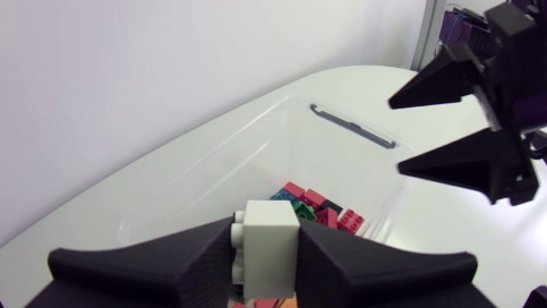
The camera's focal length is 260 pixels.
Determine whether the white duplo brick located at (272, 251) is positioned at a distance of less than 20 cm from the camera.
yes

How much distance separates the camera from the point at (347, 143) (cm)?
32 cm

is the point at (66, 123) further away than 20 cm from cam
yes

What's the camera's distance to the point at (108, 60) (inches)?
14 in

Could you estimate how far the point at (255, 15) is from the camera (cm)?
51 cm

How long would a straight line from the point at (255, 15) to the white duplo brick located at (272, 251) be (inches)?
22 in

